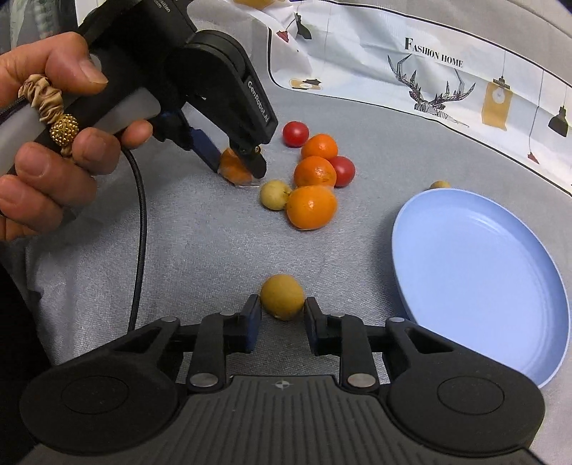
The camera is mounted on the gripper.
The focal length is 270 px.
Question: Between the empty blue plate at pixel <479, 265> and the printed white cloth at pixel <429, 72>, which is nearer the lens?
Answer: empty blue plate

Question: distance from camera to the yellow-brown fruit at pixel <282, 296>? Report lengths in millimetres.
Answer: 136

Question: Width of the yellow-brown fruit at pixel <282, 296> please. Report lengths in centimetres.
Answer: 2.5

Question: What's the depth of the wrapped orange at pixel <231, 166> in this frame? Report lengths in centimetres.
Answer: 23.9

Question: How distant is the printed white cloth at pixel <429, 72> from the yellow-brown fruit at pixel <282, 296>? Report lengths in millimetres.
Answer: 540

